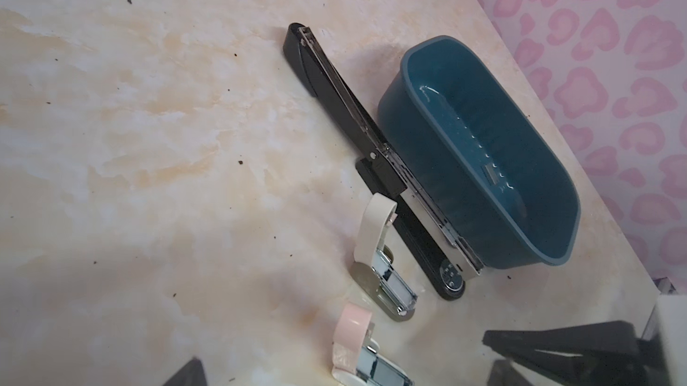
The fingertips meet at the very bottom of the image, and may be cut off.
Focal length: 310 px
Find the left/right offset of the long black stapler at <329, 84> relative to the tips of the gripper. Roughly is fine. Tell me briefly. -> About 10 millimetres left, I think.
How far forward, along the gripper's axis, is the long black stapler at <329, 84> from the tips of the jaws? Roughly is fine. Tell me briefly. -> 242 millimetres or so.
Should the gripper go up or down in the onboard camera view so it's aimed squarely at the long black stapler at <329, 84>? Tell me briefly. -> Up, as the camera sees it.
